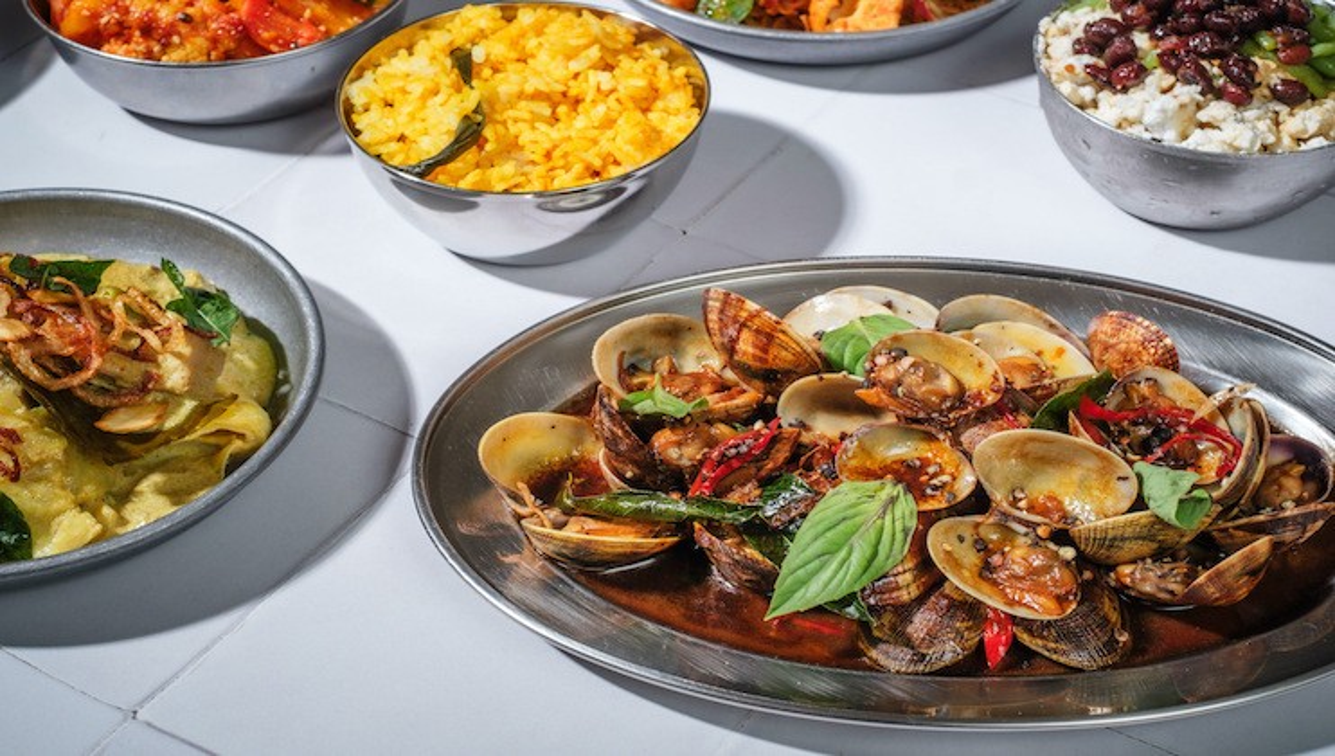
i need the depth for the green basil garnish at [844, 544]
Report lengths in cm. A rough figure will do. 49 cm
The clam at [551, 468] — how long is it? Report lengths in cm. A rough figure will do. 5 cm
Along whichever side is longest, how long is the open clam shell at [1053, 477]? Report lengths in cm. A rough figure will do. 4 cm
